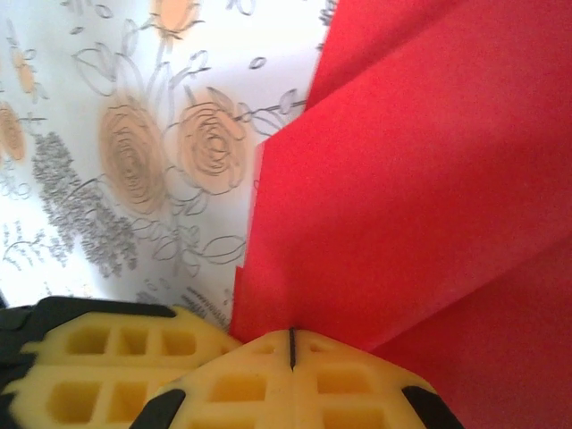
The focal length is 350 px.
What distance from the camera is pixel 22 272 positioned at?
231mm

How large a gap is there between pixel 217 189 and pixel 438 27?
0.224 feet

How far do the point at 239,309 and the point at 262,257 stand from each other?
2.6cm

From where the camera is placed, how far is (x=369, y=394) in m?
0.062

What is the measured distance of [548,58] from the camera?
0.161 feet

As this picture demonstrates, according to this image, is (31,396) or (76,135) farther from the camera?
(76,135)

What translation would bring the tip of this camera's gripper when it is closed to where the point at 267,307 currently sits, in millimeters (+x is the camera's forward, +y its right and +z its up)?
(3, -7, 10)

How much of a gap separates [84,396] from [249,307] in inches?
1.79

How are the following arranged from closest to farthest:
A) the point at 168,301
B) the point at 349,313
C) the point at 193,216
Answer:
the point at 349,313, the point at 193,216, the point at 168,301

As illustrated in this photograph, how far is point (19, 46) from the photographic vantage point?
148 mm

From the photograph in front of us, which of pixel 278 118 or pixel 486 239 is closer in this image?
pixel 486 239

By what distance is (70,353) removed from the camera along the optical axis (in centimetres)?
9.0

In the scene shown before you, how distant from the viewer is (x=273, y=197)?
0.082 m

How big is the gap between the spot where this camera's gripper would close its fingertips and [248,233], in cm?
3.3

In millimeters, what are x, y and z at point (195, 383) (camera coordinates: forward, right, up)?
(65, -17, -32)

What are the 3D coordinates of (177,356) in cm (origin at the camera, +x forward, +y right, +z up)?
(10.8, -3.5, -4.4)

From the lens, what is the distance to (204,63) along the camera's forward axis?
0.302 ft

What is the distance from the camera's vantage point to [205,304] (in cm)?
12.1

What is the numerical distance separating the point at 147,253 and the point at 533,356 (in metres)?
0.122

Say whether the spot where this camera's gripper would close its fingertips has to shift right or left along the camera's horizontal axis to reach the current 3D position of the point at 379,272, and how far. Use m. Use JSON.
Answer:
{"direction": "right", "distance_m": 0.017}

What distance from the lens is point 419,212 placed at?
0.062 m

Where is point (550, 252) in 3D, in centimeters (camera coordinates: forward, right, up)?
(5.3, 4.0, -0.6)

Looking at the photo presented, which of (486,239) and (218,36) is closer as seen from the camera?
(486,239)

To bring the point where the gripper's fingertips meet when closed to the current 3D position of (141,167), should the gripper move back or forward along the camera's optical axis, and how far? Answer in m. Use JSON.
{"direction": "forward", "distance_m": 0.028}

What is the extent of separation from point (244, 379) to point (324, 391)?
1.6 centimetres

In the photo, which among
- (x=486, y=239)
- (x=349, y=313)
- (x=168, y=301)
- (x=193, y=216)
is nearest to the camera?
(x=486, y=239)

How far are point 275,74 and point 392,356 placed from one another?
2.69 inches
